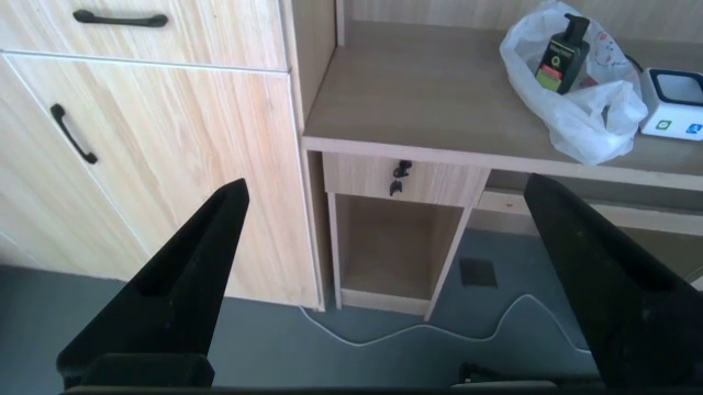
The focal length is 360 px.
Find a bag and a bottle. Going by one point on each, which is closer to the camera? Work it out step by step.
Bag: at (591, 116), depth: about 52.7 cm
Bottle: at (567, 48), depth: about 60.9 cm
Depths: 52.7 < 60.9
Answer: bag
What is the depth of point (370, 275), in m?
1.045
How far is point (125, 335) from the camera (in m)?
0.074
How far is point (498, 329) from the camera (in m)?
1.068
